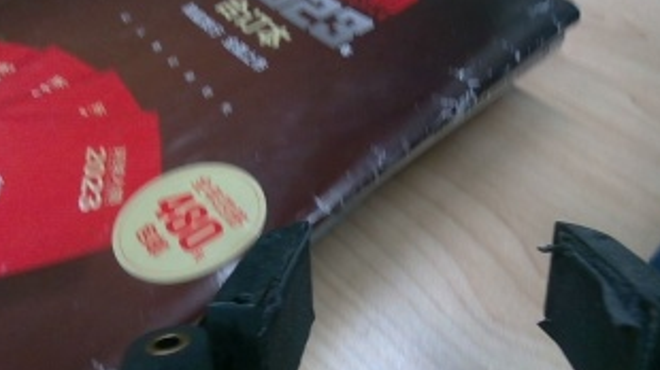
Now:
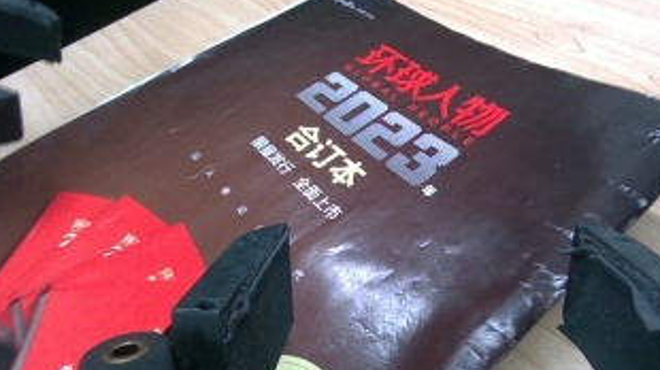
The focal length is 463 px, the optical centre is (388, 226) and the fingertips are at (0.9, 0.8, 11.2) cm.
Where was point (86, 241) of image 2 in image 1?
[10, 81]
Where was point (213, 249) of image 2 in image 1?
[145, 91]
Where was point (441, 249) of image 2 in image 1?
[357, 94]
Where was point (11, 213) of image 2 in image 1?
out of view
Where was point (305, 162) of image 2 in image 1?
[234, 27]
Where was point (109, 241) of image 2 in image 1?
[36, 82]
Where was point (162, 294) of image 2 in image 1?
[96, 127]
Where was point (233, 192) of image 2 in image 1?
[163, 47]
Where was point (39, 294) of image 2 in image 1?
out of view
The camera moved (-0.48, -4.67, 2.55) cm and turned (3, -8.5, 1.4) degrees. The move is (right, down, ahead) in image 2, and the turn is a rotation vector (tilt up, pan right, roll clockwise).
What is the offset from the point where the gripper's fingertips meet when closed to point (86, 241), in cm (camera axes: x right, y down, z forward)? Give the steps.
Match in image 1: (10, 81)
Lens distortion: small
Without the rotation = (10, 81) rotated by (-3, 8.5, -1.4) degrees = (114, 127)
Parallax in y = 127 - 241 = -114 px
Pixels from centre = 127 - 226 = -99 px
Depth = (focal length * move down - pixels from centre * move ahead) / parallax = (463 * (-4.67) - (-99) * 2.55) / (-114) = (-2162.21 - (-252.45)) / (-114) = -1909.76 / (-114) = 16.8 cm
Right of the camera = (x - centre x) * depth / focal length = (86 - 388) * 16.8 / 463 = -11.0 cm
Down from the camera = (y - centre y) * depth / focal length = (241 - 226) * 16.8 / 463 = 0.5 cm
From the fingertips = (right, down, depth) - fingertips = (-11.0, 0.5, 16.8) - (0.9, 0.8, 11.2) = (-11.9, -0.3, 5.6) cm
Between the fingers? no
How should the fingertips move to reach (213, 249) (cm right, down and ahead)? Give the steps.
Match in image 1: (145, 91)
Lens distortion: small
Without the rotation = (145, 91) rotated by (-3, 8.5, -1.4) degrees = (227, 129)
Parallax in y = 129 - 249 = -120 px
Pixels from centre = 129 - 226 = -97 px
Depth = (focal length * move down - pixels from centre * move ahead) / parallax = (463 * (-4.67) - (-97) * 2.55) / (-120) = (-2162.21 - (-247.35)) / (-120) = -1914.86 / (-120) = 16.0 cm
Right of the camera = (x - centre x) * depth / focal length = (213 - 388) * 16.0 / 463 = -6.0 cm
Down from the camera = (y - centre y) * depth / focal length = (249 - 226) * 16.0 / 463 = 0.8 cm
From the fingertips = (right, down, depth) - fingertips = (-6.0, 0.8, 16.0) - (0.9, 0.8, 11.2) = (-6.9, 0.0, 4.8) cm
Between the fingers? no
